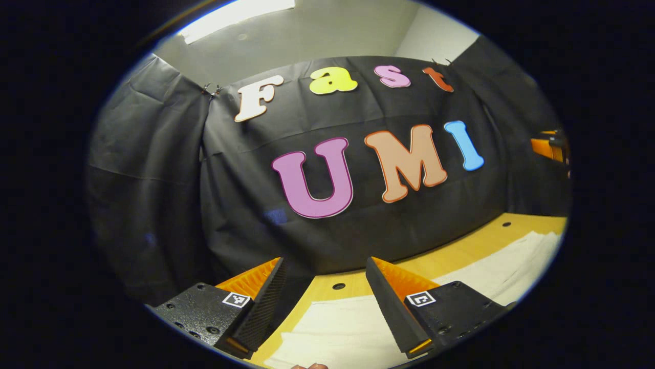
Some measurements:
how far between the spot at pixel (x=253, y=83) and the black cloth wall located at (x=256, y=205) Looks like 29.6 in.
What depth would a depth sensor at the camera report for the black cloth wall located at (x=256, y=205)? That's 24.2 in.
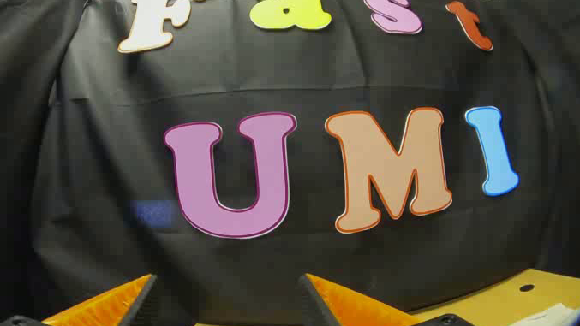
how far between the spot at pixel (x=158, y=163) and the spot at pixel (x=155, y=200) Looks like 4.0 in.
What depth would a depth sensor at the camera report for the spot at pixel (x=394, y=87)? That's 25.6 in.
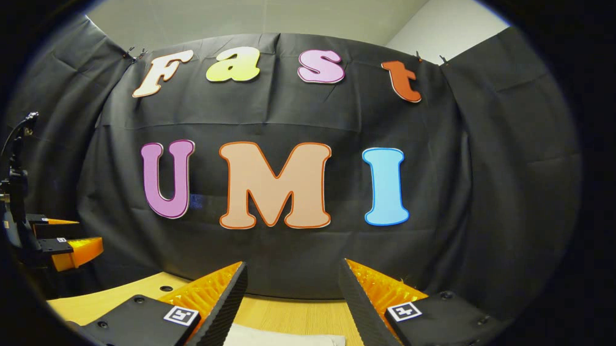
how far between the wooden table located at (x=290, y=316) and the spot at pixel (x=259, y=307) Looks like 4.7 in.
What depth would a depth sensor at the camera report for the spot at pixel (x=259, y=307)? That's 20.0 in.
